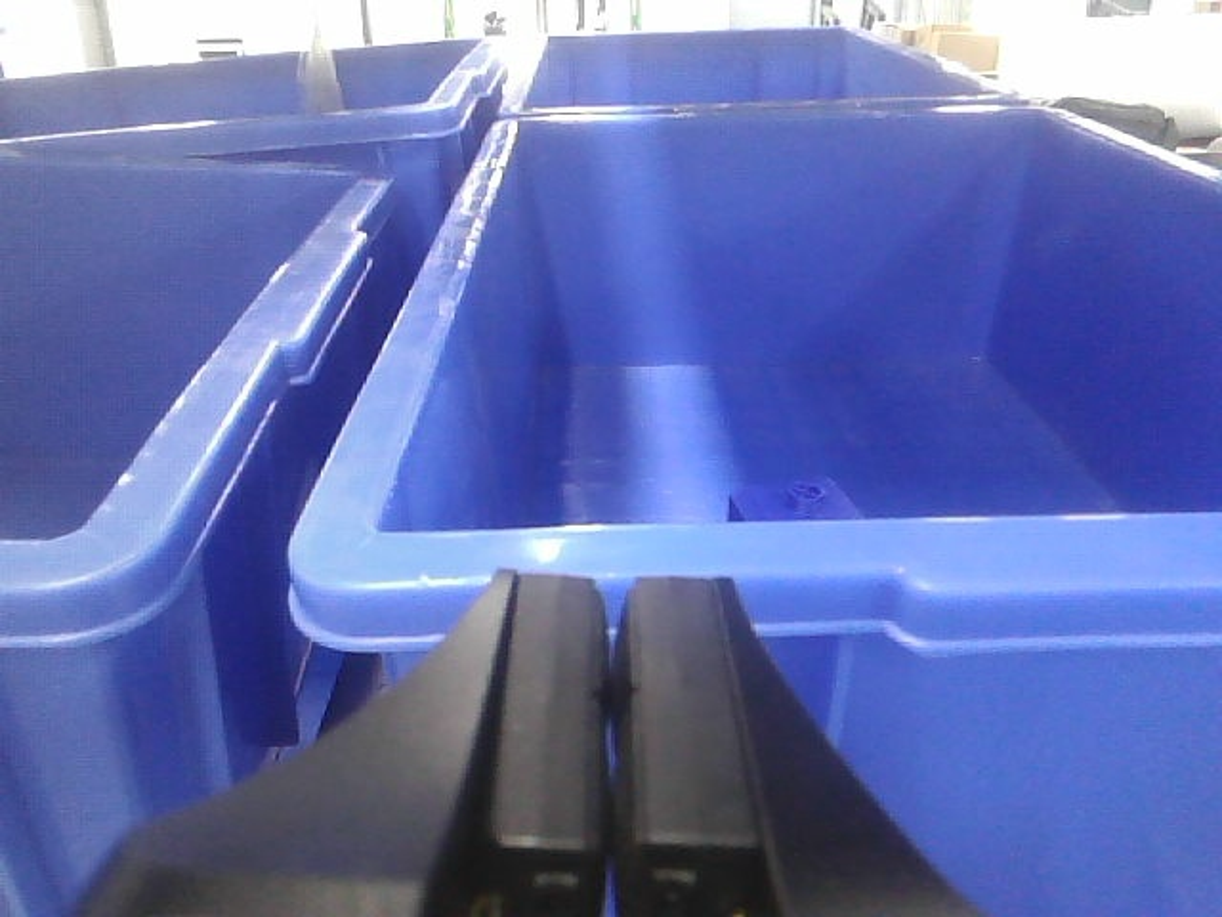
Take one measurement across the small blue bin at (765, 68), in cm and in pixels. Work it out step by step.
Real size ≈ 34.3 cm
Edge pixels: (519, 75), (950, 63)
Size in pixels = √((950 - 519)² + (75 - 63)²) = 431 px
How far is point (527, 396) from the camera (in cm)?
51.6
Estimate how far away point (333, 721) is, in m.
0.348
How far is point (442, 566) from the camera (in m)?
0.183
